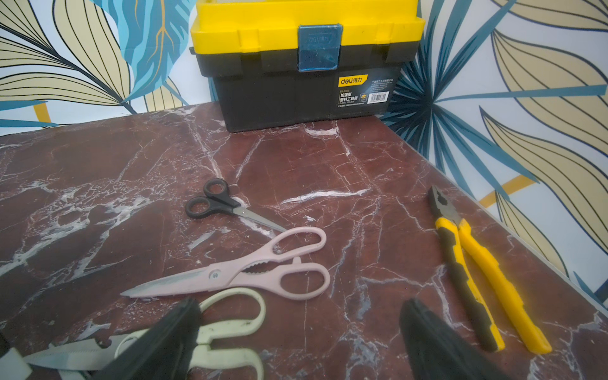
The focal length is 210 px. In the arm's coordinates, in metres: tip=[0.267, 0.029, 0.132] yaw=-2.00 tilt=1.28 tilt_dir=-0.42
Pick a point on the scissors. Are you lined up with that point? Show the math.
Scissors: at (218, 202)
Going straight down, the gripper lands at: (302, 365)
Offset right in the image ~ -0.112 m
Offset up in the image ~ 0.160 m
Image right, in the arm's axes = (cos(yaw), sin(yaw)) = (cos(-2.00), sin(-2.00)) = (-0.416, -0.909)
Image up, in the arm's axes = (-sin(yaw), cos(yaw)) = (0.909, -0.416)
Move = offset right * image right + offset up * image up = -0.112 * (-0.416, -0.909) + 0.160 * (0.909, -0.416) = (0.192, 0.035) m
Goal = tip + move = (0.267, 0.029) + (0.192, 0.035) = (0.459, 0.064) m
Length of the move = sqrt(0.192**2 + 0.035**2) = 0.195 m
Lined up (within 0.02 m)? 0.195 >= 0.02, so no
